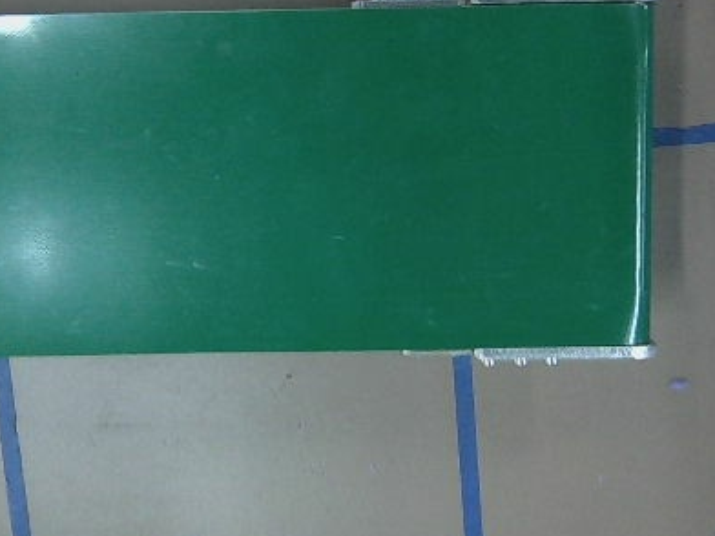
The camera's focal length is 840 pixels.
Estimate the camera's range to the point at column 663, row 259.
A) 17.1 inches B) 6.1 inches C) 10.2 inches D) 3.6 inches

A) 17.1 inches

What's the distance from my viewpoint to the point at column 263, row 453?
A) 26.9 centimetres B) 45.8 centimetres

B) 45.8 centimetres

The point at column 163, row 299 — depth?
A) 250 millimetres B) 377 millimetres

B) 377 millimetres

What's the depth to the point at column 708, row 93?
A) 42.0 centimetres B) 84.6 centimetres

A) 42.0 centimetres

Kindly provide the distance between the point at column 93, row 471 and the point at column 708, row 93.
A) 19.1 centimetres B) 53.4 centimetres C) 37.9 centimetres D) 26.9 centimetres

C) 37.9 centimetres

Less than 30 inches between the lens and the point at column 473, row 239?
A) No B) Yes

B) Yes

